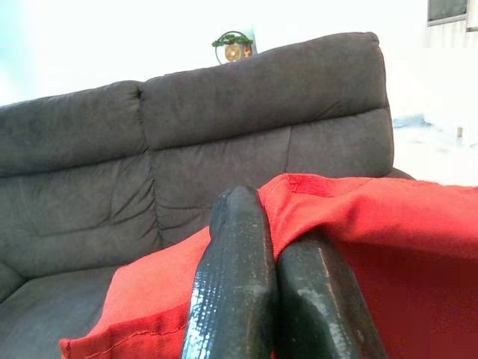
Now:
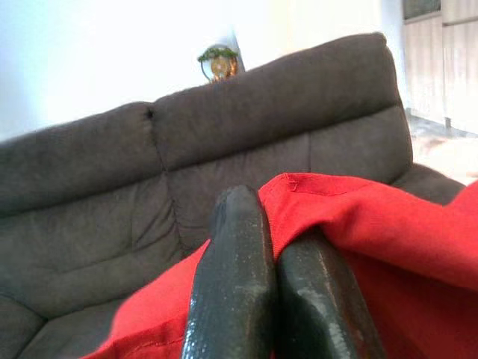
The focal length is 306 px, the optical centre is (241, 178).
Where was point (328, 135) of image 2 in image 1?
[310, 132]
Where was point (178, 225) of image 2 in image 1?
[156, 204]
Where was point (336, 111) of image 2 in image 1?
[319, 108]
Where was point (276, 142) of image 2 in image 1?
[257, 133]
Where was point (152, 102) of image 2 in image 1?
[143, 82]
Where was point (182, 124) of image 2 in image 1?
[167, 106]
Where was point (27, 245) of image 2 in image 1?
[13, 207]
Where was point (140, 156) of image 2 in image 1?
[125, 134]
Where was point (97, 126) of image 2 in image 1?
[86, 100]
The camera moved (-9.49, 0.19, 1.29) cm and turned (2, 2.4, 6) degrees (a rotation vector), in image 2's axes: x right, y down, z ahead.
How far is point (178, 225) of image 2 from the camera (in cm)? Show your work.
Match in image 1: (156, 204)
Lens distortion: small
With the camera's turn undone = (156, 204) rotated by (-2, -2.4, -6) degrees = (145, 225)
Parallax in x = 145 − 178 = -33 px
Pixels from centre = 145 − 241 = -96 px
Depth = (focal length × move right − pixels from centre × move ahead) ÷ parallax = (306 × (-9.49) − (-96) × 1.29) ÷ (-33) = (-2903.94 − (-123.84)) ÷ (-33) = -2780.1 ÷ (-33) = 84.2 cm
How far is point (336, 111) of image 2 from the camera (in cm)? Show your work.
Match in image 1: (319, 108)
Lens distortion: small
With the camera's turn undone = (319, 108) rotated by (-2, -2.4, -6) degrees = (298, 113)
Parallax in x = 298 − 336 = -38 px
Pixels from centre = 298 − 241 = 57 px
Depth = (focal length × move right − pixels from centre × move ahead) ÷ parallax = (306 × (-9.49) − 57 × 1.29) ÷ (-38) = (-2903.94 − 73.53) ÷ (-38) = -2977.47 ÷ (-38) = 78.4 cm
